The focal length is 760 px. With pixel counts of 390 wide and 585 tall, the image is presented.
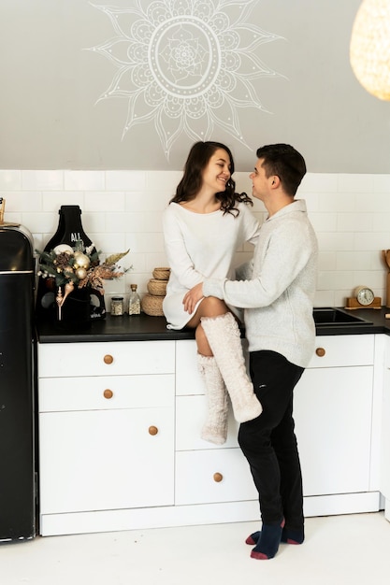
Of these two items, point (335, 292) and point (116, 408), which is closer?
point (116, 408)

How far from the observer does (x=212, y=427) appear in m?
3.08

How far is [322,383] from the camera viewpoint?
3.26 meters

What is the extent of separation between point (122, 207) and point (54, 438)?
44.3 inches

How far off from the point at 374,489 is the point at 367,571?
0.53 meters

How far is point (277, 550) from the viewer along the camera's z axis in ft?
9.80

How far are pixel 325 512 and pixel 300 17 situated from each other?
2.16m

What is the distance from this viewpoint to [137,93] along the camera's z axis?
10.9ft

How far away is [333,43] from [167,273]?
126 centimetres

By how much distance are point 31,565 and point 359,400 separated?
4.96ft

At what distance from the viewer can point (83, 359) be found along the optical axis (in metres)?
3.06

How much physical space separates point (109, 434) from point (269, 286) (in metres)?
0.93

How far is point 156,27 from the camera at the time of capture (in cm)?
323

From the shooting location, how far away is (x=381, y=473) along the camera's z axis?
3.34 meters

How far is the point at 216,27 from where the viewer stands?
129 inches

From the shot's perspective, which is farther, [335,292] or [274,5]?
[335,292]

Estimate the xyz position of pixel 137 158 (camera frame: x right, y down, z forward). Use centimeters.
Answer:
(-26, -62, 350)

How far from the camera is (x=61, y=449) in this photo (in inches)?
121

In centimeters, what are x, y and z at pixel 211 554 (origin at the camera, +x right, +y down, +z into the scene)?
(7, 104, 300)

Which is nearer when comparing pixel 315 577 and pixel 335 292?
pixel 315 577

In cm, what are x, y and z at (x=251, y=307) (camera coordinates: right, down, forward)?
(21, 6, 289)
